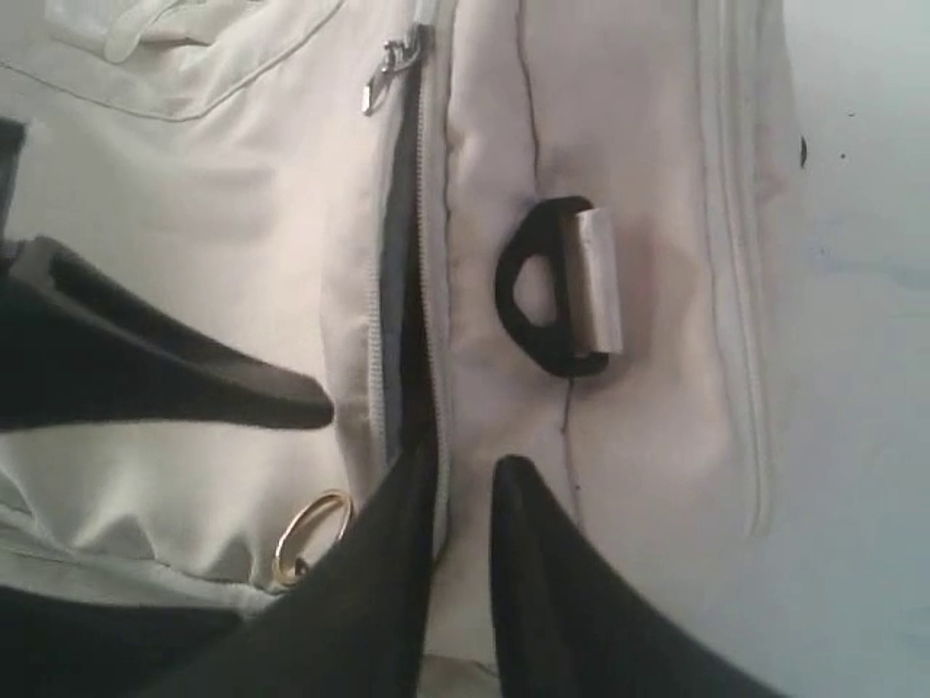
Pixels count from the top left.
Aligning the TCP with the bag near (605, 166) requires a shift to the right.
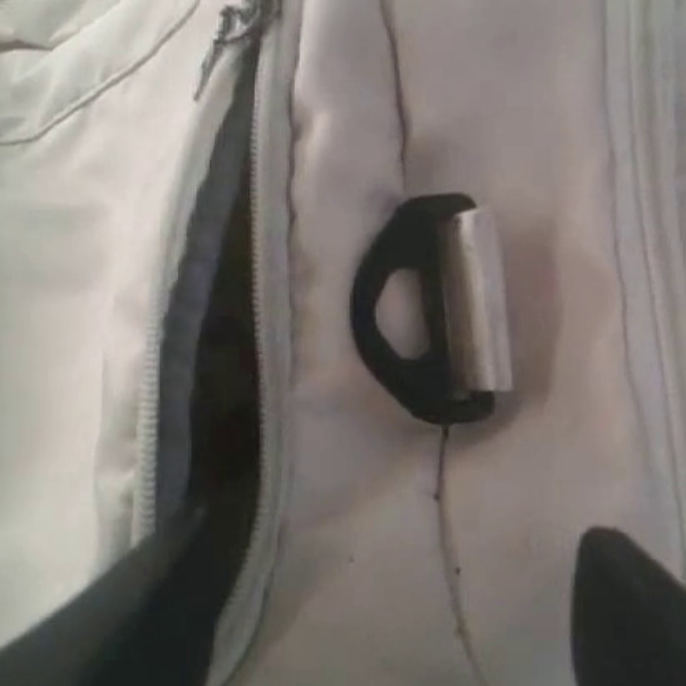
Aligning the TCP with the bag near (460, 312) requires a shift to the right.
